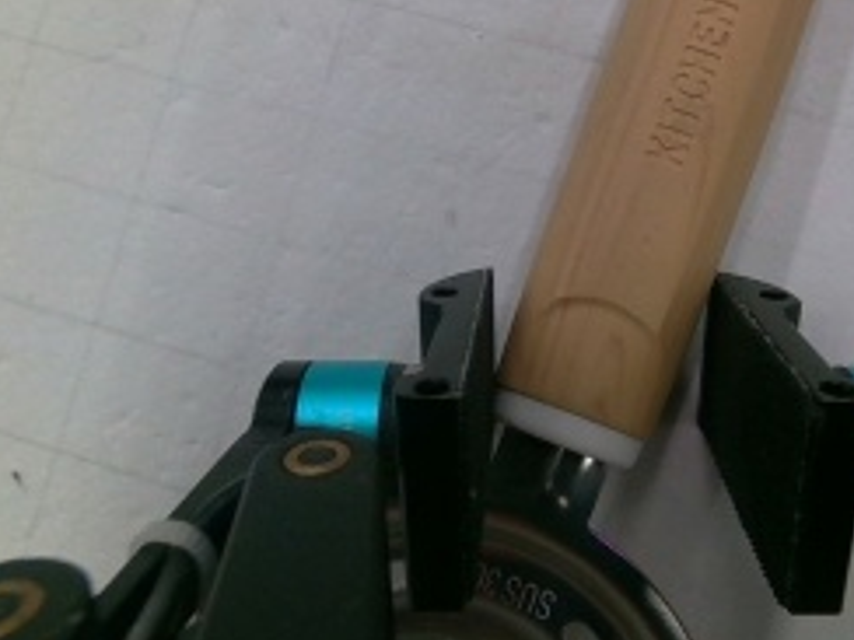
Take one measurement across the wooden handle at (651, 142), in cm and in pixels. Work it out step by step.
Real size: about 2.2 cm
Opposite edges: (585, 119), (747, 177)
Apparent size = sqrt((747 - 585)^2 + (177 - 119)^2) = 172 px
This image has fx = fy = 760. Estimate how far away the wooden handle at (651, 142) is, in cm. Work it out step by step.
Distance from the camera = focal length * real size / apparent size = 760 * 2.2 / 172 = 9.7 cm
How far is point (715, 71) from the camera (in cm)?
9.4
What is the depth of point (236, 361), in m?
0.112
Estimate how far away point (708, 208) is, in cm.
9.4
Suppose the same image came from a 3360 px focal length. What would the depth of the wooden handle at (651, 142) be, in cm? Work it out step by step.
Distance from the camera = focal length * real size / apparent size = 3360 * 2.2 / 172 = 43.0 cm
